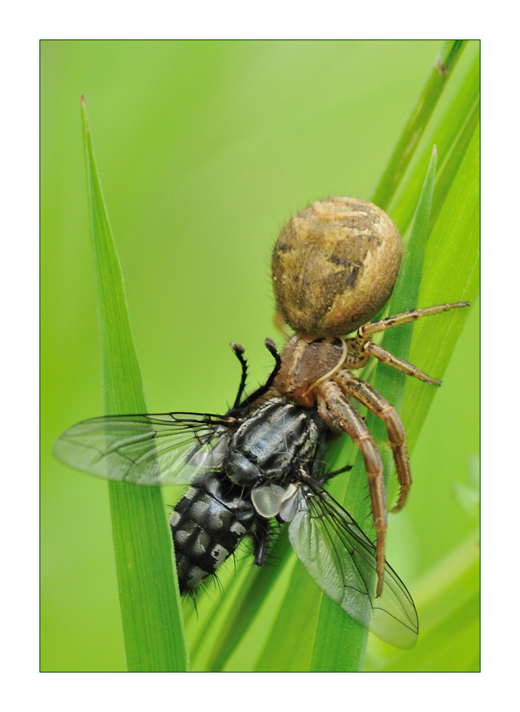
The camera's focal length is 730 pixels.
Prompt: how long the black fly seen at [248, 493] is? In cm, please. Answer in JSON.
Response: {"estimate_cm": 1.5}

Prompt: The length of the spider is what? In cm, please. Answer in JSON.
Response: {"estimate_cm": 1.7}

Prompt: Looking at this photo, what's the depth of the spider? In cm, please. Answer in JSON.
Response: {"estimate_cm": 3.1}

